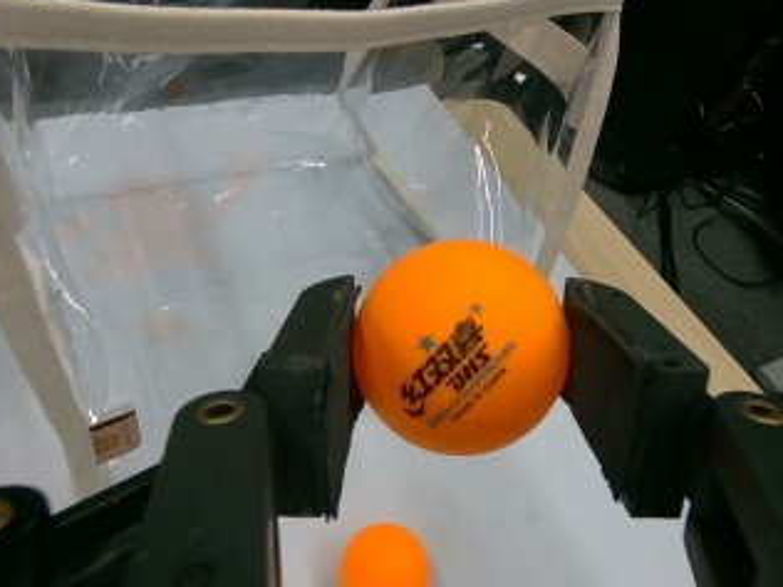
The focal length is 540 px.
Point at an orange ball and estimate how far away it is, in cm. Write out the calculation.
Position in the image: (385, 556)
Endpoints: (345, 554), (427, 554)
Apparent size = 427 − 345 = 82 px
Real size ≈ 3.5 cm
Depth = focal length × real size / apparent size = 540 × 3.5 / 82 = 23.0 cm
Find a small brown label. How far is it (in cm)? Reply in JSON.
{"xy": [115, 432], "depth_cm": 21.6}
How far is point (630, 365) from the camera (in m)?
0.07
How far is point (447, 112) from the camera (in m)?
0.51
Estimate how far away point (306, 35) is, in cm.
13.4
